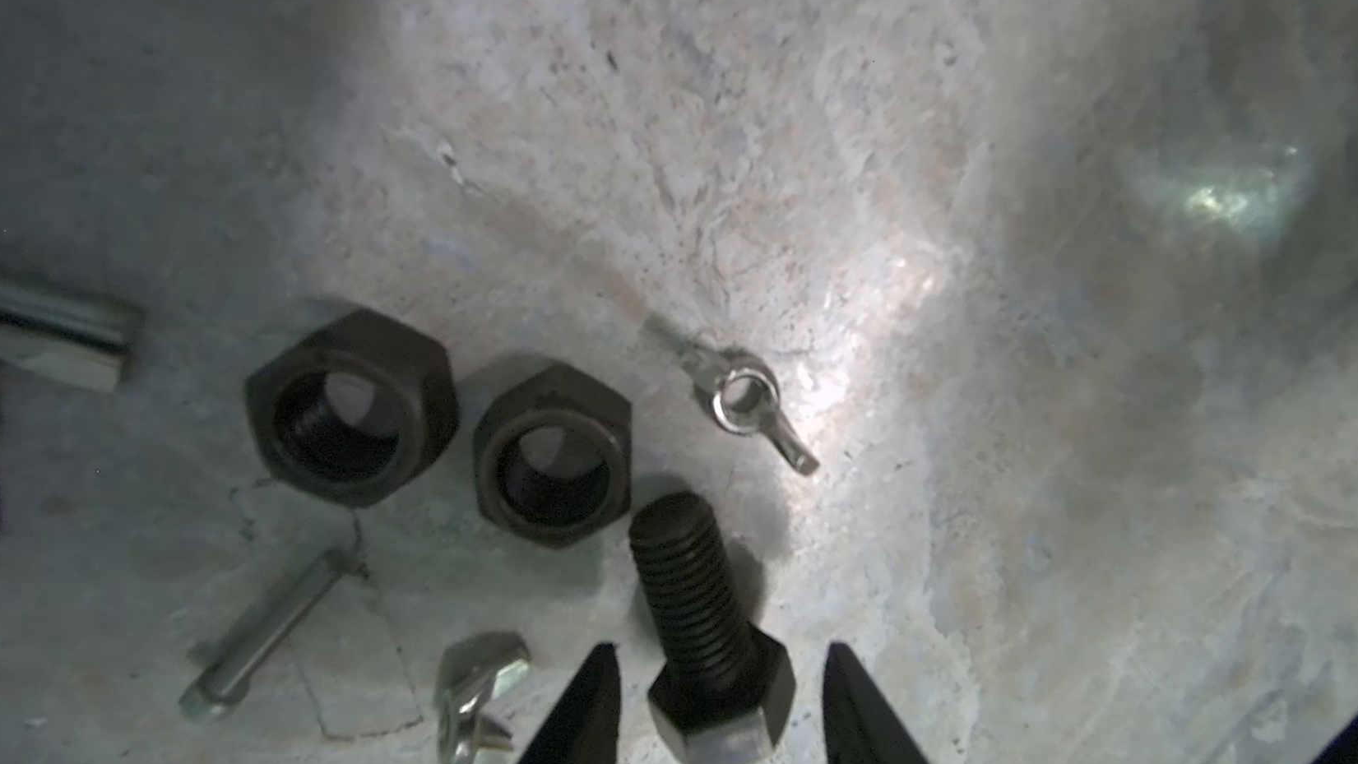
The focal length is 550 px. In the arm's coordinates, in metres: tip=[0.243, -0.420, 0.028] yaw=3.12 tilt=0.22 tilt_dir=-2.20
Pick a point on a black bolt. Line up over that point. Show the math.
Black bolt: at (708, 641)
Spot straight below the gripper: (724, 648)
Offset right in the picture ~ -0.002 m
Offset up in the picture ~ 0.001 m
Picture right, in the arm's axes = (cos(yaw), sin(yaw)) = (cos(3.12), sin(3.12)) = (-1.000, 0.022)
Picture up, in the arm's axes = (-sin(yaw), cos(yaw)) = (-0.022, -1.000)
Move = offset right * picture right + offset up * picture up = -0.002 * (-1.000, 0.022) + 0.001 * (-0.022, -1.000) = (0.002, -0.001) m
Target = tip + move = (0.243, -0.420) + (0.002, -0.001) = (0.245, -0.421) m
Length of the move = sqrt(0.002**2 + (-0.001)**2) = 0.002 m
Lined up before the move (within 0.02 m)? 0.002 < 0.02, so yes
